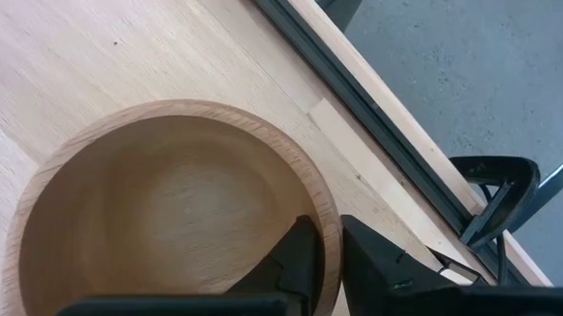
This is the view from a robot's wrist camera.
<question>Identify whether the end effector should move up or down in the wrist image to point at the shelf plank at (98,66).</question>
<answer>up</answer>
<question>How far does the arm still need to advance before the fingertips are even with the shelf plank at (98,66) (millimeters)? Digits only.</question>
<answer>54</answer>
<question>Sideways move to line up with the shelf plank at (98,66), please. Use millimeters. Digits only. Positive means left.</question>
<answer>99</answer>
